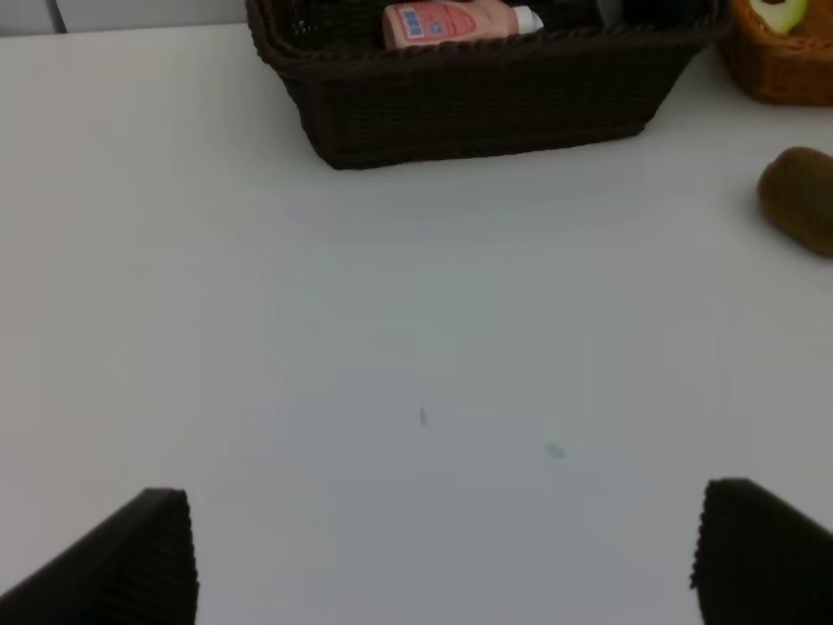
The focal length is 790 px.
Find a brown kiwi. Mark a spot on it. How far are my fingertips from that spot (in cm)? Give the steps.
Where the fingertips would meet: pixel (445, 510), depth ≈ 12.4 cm
Brown kiwi: pixel (801, 198), depth ≈ 49.8 cm
Forward = object depth - fingertip depth = 49.8 - 12.4 = 37.4 cm
Right of the fingertips ≈ 23.2 cm
Down from the fingertips ≈ -10.5 cm
Total distance = √(forward² + right² + down²) = √(37.4² + 23.2² + (-10.5)²) = 45.2 cm
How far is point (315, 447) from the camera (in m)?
0.413
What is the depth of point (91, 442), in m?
0.411
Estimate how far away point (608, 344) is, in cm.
46.3
